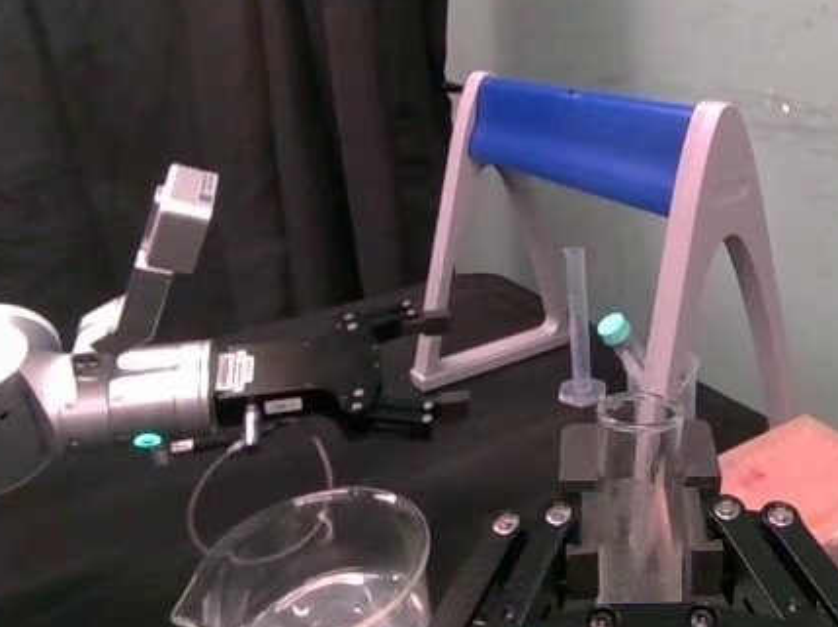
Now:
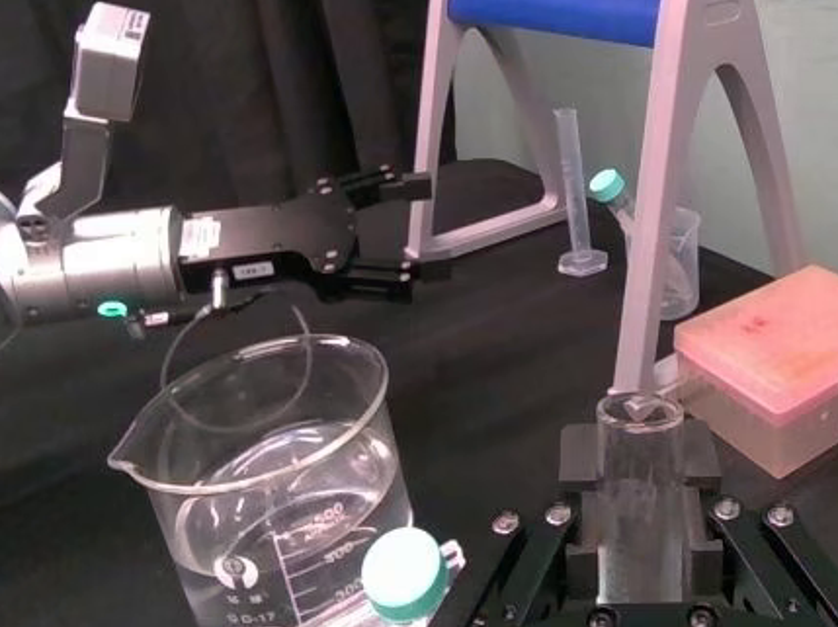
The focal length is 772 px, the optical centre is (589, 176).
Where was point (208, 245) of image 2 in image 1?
[243, 380]
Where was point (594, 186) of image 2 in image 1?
[602, 329]
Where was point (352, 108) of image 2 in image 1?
[357, 216]
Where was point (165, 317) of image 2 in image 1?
[190, 444]
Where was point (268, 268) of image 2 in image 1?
[297, 404]
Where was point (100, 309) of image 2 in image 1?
[136, 441]
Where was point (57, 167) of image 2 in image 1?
[116, 308]
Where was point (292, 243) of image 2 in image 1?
[322, 381]
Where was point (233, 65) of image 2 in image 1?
[241, 165]
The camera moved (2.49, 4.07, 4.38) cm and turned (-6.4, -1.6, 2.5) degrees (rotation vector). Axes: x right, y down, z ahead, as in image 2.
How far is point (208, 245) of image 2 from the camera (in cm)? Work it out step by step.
In image 1: (243, 380)
Lens distortion: small
With the camera's turn undone = (243, 380) rotated by (6.4, 1.6, -2.5) degrees = (283, 302)
Parallax in x = 283 − 208 = 75 px
Pixels from centre = 283 − 589 = -306 px
Depth = (focal length × move right − pixels from centre × move ahead) / parallax = (772 × 2.49 − (-306) × 4.38) / 75 = (1922.28 − (-1340.28)) / 75 = 3262.56 / 75 = 43.5 cm
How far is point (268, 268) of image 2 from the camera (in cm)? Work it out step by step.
In image 1: (297, 404)
Lens distortion: small
With the camera's turn undone = (297, 404) rotated by (6.4, 1.6, -2.5) degrees = (337, 323)
Parallax in x = 337 − 268 = 69 px
Pixels from centre = 337 − 589 = -252 px
Depth = (focal length × move right − pixels from centre × move ahead) / parallax = (772 × 2.49 − (-252) × 4.38) / 69 = (1922.28 − (-1103.76)) / 69 = 3026.04 / 69 = 43.9 cm
